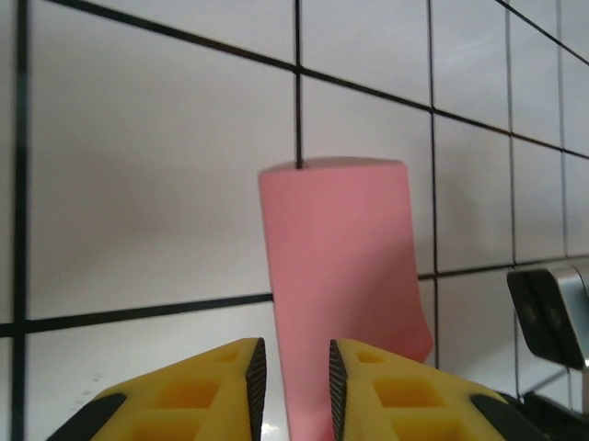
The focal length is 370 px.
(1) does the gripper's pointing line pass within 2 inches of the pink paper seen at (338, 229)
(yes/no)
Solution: yes
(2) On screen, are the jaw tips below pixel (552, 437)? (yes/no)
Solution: No.
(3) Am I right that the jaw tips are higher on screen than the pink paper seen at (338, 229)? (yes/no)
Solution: No.
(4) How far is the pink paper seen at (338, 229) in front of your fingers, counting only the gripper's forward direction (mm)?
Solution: Something like 86 millimetres.
